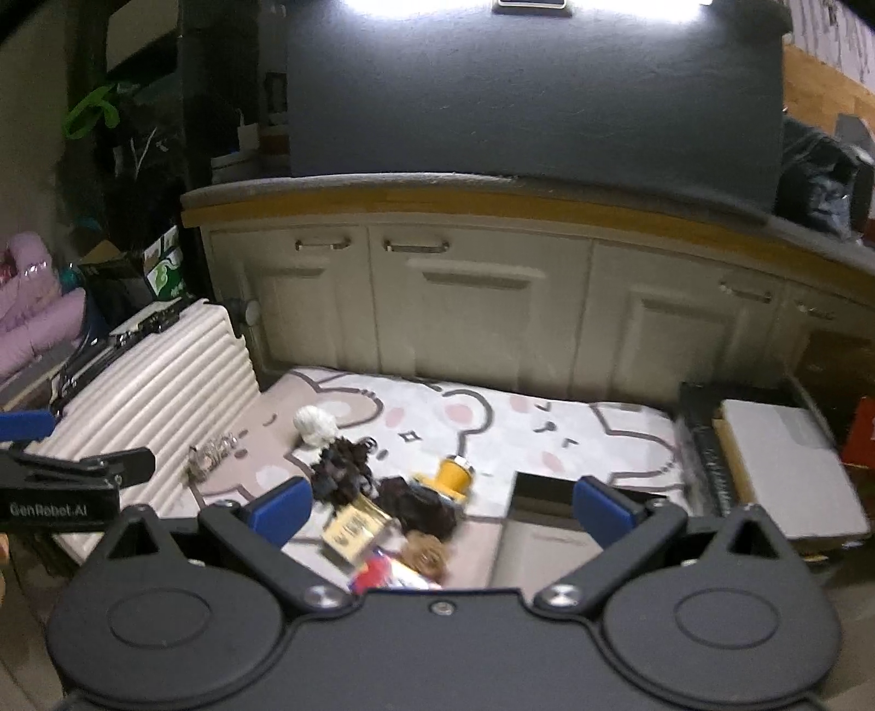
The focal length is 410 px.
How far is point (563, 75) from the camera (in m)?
0.388
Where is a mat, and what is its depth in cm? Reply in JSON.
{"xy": [547, 432], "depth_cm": 61.0}
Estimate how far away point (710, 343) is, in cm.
56.8
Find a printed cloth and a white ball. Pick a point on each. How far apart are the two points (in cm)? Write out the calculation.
Printed cloth: pixel (493, 421), depth ≈ 62.8 cm
White ball: pixel (315, 427), depth ≈ 57.5 cm
Offset in the image plane ≈ 26.4 cm
Depth offset = 62.8 − 57.5 = 5.3 cm
Total distance = √(offset in the image plane² + depth offset²) = √(26.4² + 5.3²) = 26.9 cm
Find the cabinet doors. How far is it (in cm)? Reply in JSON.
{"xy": [482, 318], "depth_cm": 64.7}
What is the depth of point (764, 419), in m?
0.454
